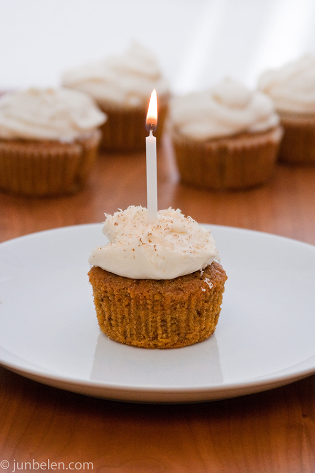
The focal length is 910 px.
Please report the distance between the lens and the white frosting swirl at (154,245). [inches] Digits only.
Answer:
16.3
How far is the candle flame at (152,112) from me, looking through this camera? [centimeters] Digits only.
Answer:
42.5
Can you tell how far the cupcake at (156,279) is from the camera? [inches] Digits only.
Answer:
16.5
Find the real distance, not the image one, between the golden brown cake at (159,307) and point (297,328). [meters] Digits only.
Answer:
0.066
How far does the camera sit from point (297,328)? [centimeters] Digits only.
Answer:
42.5
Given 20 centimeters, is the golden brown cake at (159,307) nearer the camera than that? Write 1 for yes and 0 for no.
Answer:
0
